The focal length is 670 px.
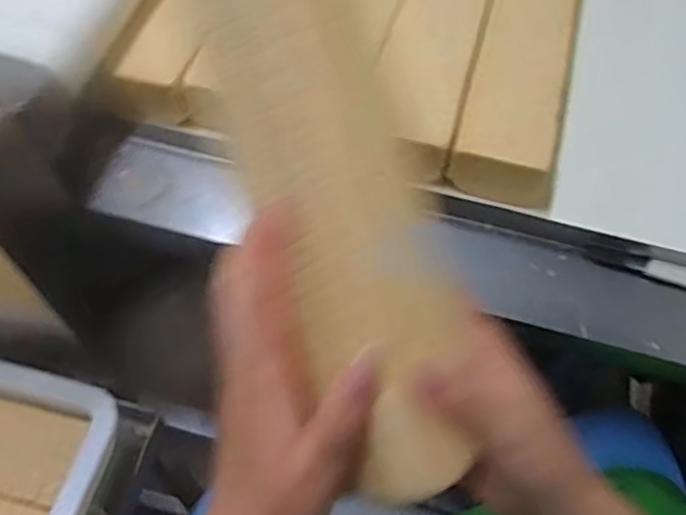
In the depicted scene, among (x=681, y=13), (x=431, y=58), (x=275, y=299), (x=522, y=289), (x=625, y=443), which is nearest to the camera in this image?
(x=275, y=299)

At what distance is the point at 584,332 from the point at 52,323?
0.419 meters

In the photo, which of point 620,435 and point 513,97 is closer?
point 513,97

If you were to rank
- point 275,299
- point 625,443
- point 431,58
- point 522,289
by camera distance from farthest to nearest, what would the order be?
point 625,443 > point 431,58 > point 522,289 > point 275,299

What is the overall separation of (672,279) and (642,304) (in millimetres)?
30

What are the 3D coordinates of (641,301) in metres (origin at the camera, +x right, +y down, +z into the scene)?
(0.231, 0.034, 0.515)

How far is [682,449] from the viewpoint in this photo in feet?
2.061

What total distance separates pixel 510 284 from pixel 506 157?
0.098 metres

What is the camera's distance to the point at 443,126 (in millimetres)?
535

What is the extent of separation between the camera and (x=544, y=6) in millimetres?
602

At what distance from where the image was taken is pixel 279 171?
0.283 metres

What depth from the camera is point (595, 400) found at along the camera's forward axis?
66.6 centimetres

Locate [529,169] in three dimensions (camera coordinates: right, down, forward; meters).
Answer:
(0.145, -0.069, 0.516)

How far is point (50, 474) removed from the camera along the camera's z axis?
58.1 centimetres

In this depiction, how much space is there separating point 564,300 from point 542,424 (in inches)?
9.13

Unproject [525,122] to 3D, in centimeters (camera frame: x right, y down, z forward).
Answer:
(14.6, -10.8, 52.8)

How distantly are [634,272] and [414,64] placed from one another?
0.822ft

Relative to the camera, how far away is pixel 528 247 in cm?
53.5

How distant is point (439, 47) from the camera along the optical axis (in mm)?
584

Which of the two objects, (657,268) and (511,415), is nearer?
(511,415)

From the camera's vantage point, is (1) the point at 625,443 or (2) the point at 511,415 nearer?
(2) the point at 511,415

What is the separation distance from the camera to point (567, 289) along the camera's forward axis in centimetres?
51.6

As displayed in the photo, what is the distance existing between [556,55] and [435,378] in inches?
15.71
